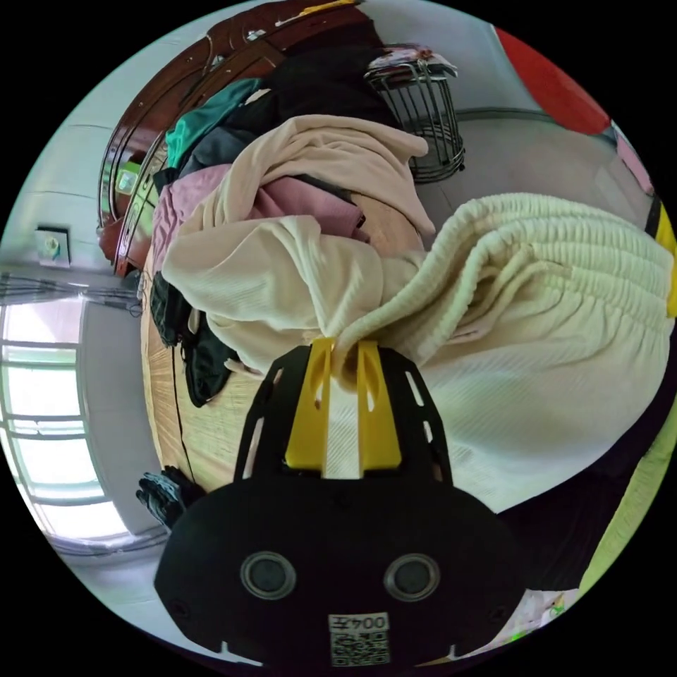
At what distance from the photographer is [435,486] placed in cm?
4.7

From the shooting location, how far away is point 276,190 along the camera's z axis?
0.27 m

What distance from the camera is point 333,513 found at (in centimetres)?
4.3

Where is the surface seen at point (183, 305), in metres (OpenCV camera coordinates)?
(-0.443, -0.111, 0.443)

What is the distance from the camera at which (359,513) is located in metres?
0.04

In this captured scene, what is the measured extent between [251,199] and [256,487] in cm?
39.1

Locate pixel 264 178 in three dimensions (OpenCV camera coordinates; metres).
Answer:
(-0.141, -0.298, 0.265)

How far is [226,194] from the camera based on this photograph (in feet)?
0.79

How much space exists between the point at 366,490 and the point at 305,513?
19 mm

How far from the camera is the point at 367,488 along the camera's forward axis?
4.9 cm

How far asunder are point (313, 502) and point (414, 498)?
0.095ft

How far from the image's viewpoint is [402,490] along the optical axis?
0.156ft

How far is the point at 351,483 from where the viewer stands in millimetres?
50

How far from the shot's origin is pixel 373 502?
4.5 cm

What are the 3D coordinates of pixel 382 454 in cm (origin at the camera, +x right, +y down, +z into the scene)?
(1.4, 3.9, 6.4)
